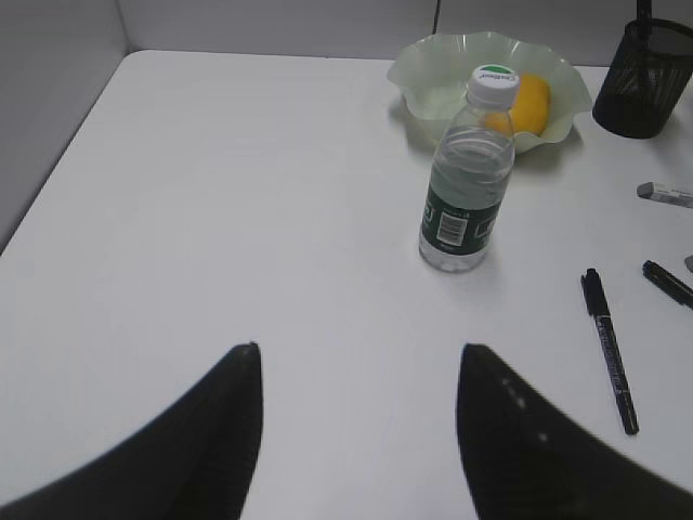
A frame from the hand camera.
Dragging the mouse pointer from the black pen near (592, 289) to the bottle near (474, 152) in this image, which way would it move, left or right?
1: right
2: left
2
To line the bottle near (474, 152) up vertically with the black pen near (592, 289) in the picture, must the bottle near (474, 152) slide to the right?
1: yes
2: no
1
